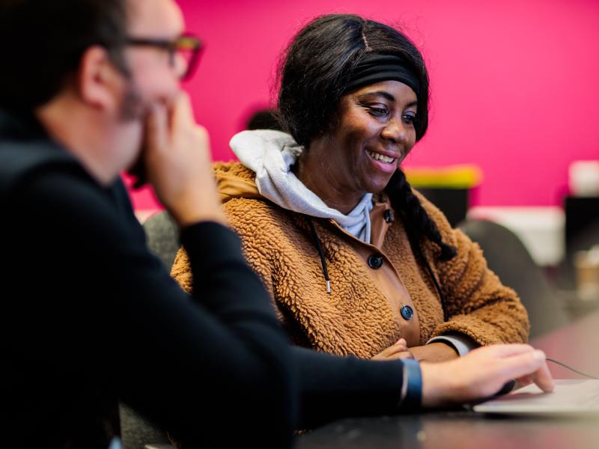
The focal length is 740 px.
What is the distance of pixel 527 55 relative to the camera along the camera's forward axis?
4480 millimetres

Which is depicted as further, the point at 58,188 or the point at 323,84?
the point at 323,84

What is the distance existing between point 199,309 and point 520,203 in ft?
13.5

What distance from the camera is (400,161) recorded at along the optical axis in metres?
1.58

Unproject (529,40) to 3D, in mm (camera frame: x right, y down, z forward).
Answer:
(1394, -1117, 4473)

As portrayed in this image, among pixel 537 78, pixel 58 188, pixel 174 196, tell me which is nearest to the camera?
pixel 58 188

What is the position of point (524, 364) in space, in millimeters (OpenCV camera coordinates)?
(323, 202, 1062)

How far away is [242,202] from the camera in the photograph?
4.88 feet

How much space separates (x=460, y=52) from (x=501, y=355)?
147 inches

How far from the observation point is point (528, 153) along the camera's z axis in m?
4.53

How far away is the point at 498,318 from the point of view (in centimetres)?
158

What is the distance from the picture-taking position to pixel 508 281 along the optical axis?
197 cm

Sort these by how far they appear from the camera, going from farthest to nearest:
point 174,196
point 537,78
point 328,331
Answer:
1. point 537,78
2. point 328,331
3. point 174,196

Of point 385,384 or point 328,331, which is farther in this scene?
point 328,331

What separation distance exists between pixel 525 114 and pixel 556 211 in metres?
0.62

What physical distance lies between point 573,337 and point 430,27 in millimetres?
3197

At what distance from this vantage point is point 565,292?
343 centimetres

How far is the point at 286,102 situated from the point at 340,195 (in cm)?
23

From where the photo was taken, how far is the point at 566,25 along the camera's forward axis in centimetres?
446

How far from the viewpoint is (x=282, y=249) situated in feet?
4.63

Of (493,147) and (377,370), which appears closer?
(377,370)

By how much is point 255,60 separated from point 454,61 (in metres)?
1.23

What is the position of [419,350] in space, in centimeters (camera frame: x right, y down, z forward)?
(23, 24, 142)
